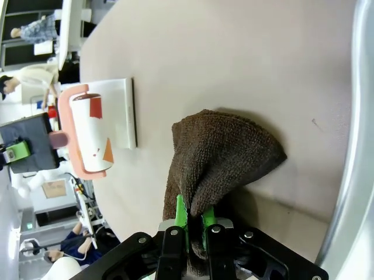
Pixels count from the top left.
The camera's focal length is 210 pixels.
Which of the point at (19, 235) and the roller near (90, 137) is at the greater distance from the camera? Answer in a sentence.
Seen from the camera, of the point at (19, 235) and the roller near (90, 137) the further one is the point at (19, 235).
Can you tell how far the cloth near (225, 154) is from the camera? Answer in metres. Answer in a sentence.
The camera sees the cloth near (225, 154) at a depth of 0.123 m.
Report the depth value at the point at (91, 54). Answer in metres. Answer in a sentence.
From the viewpoint of this photo, the point at (91, 54) is 0.498 m away.
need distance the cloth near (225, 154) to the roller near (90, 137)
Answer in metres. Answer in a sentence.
The distance separating the cloth near (225, 154) and the roller near (90, 137) is roughly 0.213 m.
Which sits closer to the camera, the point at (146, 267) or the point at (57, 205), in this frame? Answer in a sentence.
Between the point at (146, 267) and the point at (57, 205), the one that comes first in depth is the point at (146, 267).
